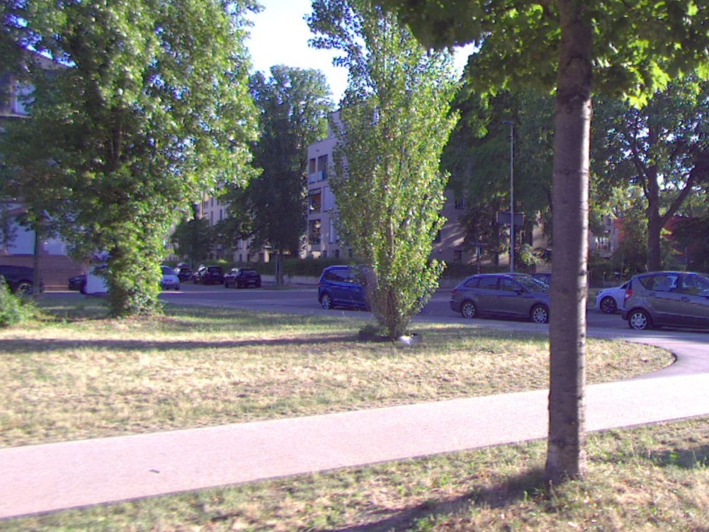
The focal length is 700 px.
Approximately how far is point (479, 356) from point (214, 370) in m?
3.72

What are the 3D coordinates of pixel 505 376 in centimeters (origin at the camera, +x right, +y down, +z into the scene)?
(198, 140, 893)

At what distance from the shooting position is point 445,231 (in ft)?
194

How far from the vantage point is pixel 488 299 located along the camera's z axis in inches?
833

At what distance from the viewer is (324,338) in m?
11.7

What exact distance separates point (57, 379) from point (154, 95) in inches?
350

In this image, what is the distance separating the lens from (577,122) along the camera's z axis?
13.7 feet

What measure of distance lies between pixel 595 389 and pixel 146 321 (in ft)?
32.4

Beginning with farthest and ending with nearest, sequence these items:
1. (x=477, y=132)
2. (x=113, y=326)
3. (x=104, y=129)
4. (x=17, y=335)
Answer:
(x=477, y=132), (x=104, y=129), (x=113, y=326), (x=17, y=335)

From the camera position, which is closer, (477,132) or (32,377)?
(32,377)

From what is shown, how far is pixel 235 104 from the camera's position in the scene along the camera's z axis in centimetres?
1585

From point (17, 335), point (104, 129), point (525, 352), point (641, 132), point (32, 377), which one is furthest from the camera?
point (641, 132)

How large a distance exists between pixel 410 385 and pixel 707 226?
25.0 metres

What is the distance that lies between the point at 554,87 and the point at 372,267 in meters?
8.39

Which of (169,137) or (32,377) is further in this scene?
(169,137)

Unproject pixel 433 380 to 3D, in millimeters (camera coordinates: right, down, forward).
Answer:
(1012, 1398, 8807)

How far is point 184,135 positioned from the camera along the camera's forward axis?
15.9 meters

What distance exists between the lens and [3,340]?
10946 mm

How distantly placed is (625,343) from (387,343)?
4.29 m

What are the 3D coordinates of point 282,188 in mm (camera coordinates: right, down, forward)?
(-5030, -5359, 52226)

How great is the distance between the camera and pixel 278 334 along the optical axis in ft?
41.0

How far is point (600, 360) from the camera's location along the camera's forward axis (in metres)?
9.99

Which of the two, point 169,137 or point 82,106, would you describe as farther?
point 169,137
